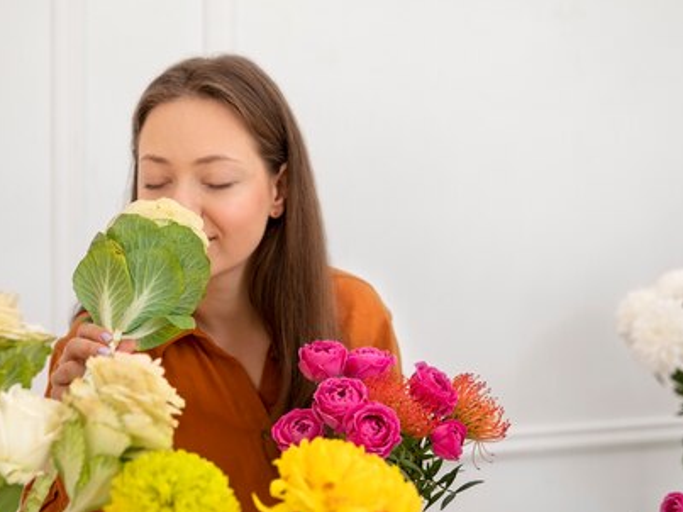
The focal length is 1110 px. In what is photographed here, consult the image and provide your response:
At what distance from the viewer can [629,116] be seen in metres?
2.27

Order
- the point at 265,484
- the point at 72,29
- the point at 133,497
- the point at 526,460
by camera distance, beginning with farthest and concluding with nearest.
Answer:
the point at 526,460, the point at 72,29, the point at 265,484, the point at 133,497

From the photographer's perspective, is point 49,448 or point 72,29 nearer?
point 49,448

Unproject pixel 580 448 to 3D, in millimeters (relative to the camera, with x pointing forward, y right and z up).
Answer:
(2235, 476, -383)

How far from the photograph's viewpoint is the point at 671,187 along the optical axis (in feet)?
7.67

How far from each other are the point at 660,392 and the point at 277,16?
1.12 meters

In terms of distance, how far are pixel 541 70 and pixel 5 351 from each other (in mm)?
1772

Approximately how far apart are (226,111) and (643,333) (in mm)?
1004

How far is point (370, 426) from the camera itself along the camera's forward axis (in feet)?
2.32

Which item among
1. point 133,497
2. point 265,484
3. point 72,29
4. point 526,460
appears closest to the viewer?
point 133,497

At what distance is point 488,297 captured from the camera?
2139 millimetres

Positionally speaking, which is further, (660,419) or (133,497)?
(660,419)

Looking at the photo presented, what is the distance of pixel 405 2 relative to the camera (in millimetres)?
2023

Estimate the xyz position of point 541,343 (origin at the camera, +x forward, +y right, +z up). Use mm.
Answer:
(2199, 392, -171)

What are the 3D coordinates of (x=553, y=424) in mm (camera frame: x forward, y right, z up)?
(2220, 419, -334)

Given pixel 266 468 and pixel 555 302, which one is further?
pixel 555 302

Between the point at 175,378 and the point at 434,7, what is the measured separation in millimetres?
978

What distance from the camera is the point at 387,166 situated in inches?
79.2

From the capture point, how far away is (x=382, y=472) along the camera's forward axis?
0.52 meters

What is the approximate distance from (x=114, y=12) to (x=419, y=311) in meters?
0.76

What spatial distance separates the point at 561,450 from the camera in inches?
87.3

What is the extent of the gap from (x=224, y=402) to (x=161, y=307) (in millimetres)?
697

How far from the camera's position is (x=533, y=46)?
2.16m
